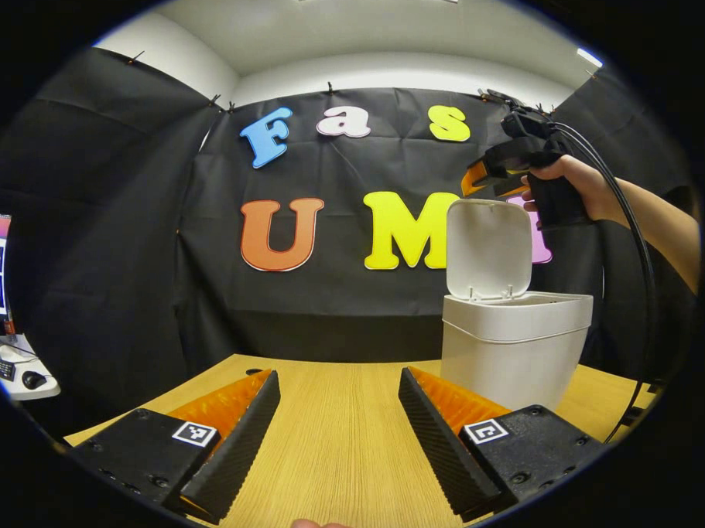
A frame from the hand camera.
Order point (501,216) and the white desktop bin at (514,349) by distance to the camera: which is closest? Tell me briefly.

The white desktop bin at (514,349), I think.

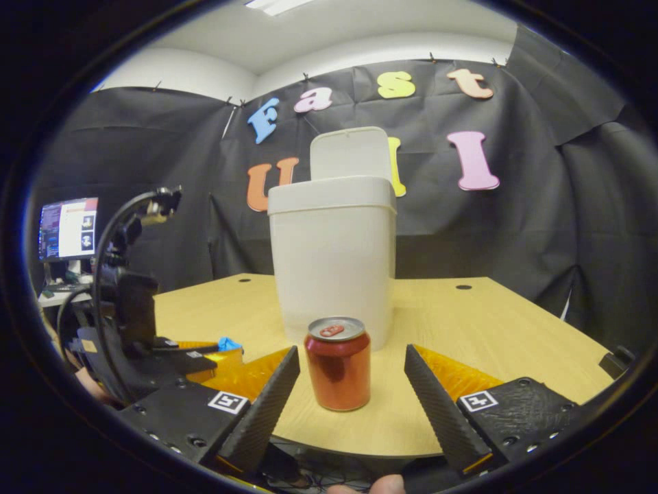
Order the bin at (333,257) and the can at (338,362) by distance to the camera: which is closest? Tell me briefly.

The can, I think.

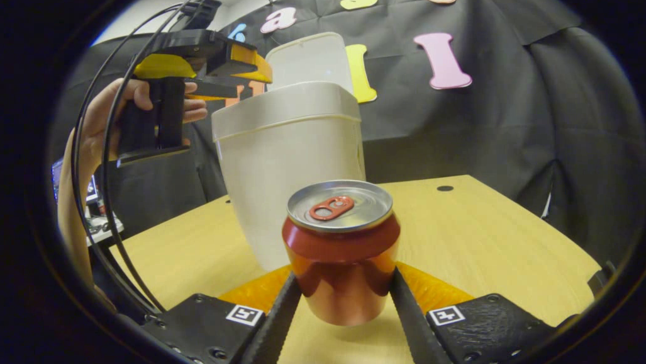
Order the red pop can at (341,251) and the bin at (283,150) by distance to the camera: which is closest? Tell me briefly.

The red pop can, I think.

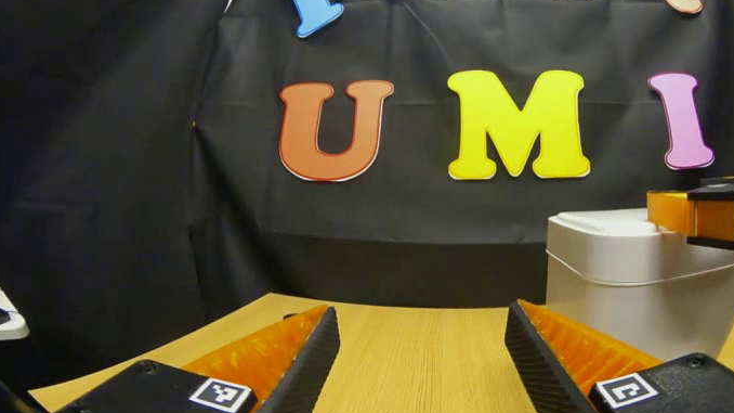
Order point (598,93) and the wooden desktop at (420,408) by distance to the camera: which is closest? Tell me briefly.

The wooden desktop at (420,408), I think.

